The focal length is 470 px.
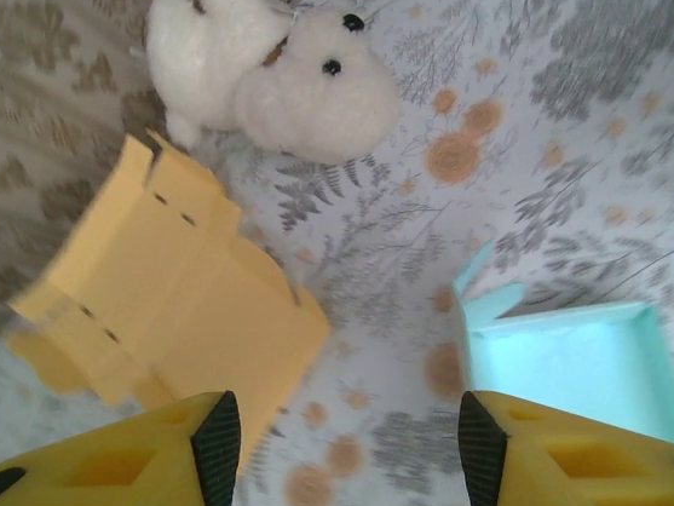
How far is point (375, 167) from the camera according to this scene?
1.379ft

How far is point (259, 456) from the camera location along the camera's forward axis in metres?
0.39

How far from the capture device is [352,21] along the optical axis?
352 millimetres

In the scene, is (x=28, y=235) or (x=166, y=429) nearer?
(x=166, y=429)

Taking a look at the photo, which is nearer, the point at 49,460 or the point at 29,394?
the point at 49,460

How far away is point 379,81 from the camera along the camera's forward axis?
36.8 cm

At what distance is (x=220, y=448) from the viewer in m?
0.08

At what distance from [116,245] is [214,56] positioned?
0.24 metres

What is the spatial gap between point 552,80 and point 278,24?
0.749ft

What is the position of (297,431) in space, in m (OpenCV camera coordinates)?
(-0.032, 0.145, 0.386)

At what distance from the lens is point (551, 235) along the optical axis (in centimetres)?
34.5

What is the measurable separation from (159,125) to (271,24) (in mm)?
236

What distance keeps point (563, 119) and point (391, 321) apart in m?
0.21

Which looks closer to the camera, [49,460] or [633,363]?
[49,460]

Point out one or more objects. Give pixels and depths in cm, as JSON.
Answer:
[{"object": "teal box", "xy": [571, 367], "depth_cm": 31.6}]

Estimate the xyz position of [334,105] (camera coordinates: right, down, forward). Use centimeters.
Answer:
(-0.2, -11.2, 35.8)

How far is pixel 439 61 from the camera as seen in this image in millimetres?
422

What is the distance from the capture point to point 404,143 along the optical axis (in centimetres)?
41.4
